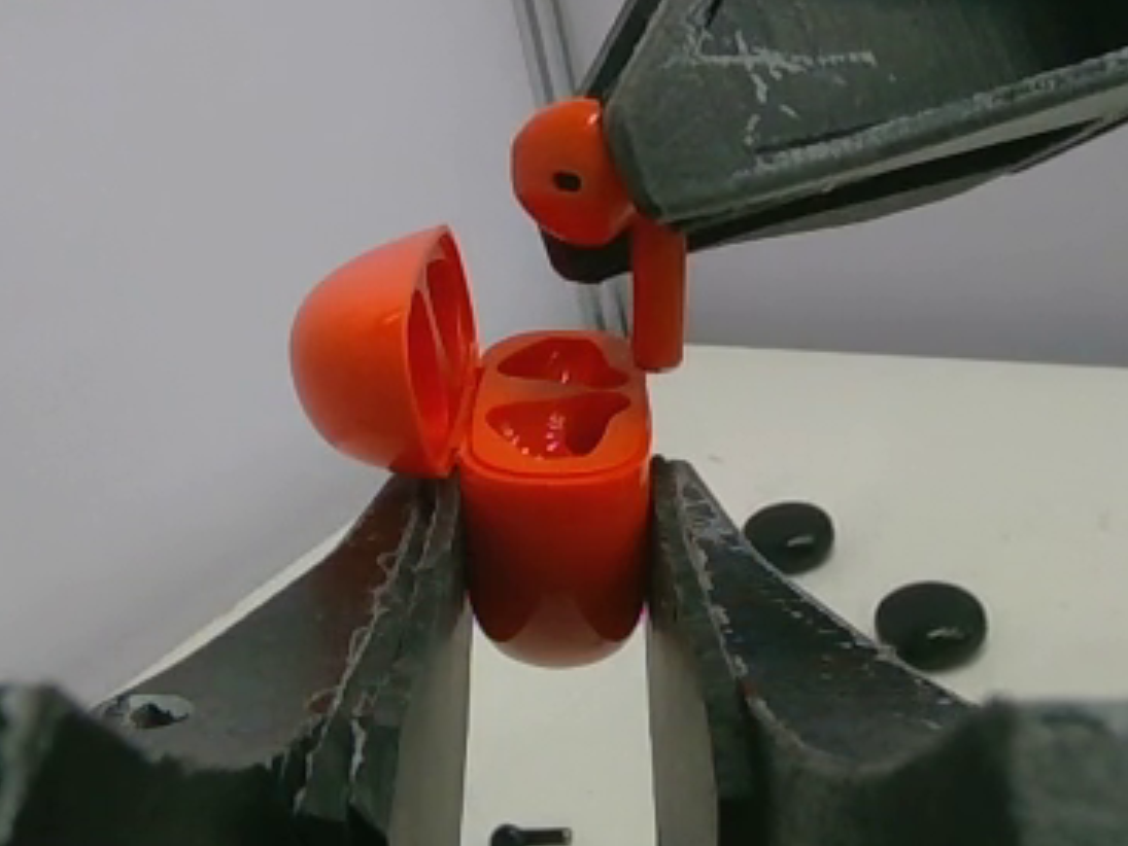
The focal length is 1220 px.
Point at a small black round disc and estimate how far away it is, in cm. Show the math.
Location: (925, 622)
Edges: (876, 626), (987, 626)
Apparent span = 987 − 876 = 111 px
Physical span ≈ 4.8 cm
Distance from the camera = focal length × physical span / apparent span = 1220 × 4.8 / 111 = 52.8 cm
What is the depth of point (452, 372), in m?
0.135
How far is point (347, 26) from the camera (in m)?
0.815
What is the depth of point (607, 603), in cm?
12.9
